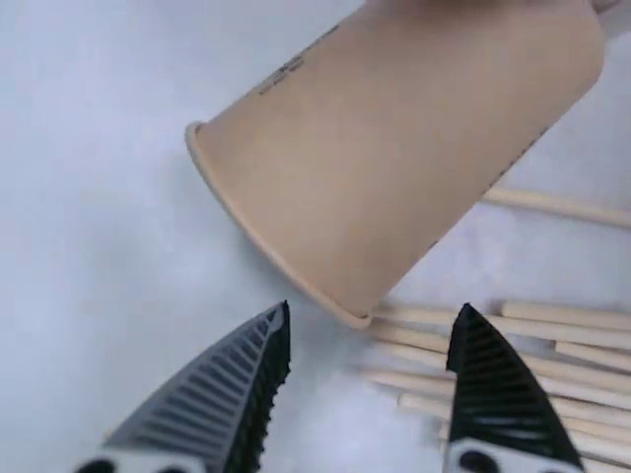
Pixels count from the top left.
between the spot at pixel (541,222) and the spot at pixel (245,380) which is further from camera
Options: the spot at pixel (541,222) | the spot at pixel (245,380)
the spot at pixel (541,222)
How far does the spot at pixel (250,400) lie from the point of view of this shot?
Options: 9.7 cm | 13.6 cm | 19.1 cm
9.7 cm
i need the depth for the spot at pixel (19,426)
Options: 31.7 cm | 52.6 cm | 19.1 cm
19.1 cm
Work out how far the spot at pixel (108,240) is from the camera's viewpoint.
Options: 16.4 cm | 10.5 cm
16.4 cm
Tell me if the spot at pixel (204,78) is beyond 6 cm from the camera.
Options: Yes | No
Yes
